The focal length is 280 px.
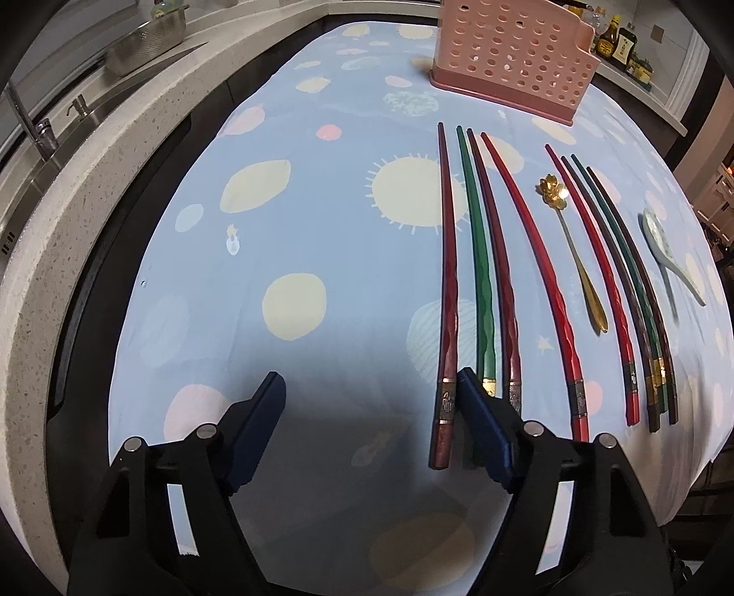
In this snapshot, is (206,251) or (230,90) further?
(230,90)

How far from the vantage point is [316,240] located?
148mm

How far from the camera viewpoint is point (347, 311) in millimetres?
132

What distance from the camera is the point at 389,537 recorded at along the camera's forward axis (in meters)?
0.088

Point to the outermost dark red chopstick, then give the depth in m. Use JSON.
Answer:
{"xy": [447, 284], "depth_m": 0.138}

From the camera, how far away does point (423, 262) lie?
0.143 m

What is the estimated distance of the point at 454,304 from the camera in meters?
0.133

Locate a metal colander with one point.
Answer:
(141,41)

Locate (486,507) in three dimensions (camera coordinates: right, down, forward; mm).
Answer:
(53, 94, 92)

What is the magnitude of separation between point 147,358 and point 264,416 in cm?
9.0

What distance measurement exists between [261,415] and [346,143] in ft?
0.594

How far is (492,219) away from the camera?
0.155 metres

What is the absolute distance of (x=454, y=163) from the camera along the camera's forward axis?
0.177m

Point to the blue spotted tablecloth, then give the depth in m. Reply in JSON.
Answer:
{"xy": [298, 220], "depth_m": 0.154}

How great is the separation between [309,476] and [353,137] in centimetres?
21.3

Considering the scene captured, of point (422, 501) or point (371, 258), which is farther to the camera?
point (371, 258)

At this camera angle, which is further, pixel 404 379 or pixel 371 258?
pixel 371 258

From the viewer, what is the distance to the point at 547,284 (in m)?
0.137

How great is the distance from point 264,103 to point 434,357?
0.262 meters

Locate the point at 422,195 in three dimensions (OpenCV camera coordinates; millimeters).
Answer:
(33, -62, 162)
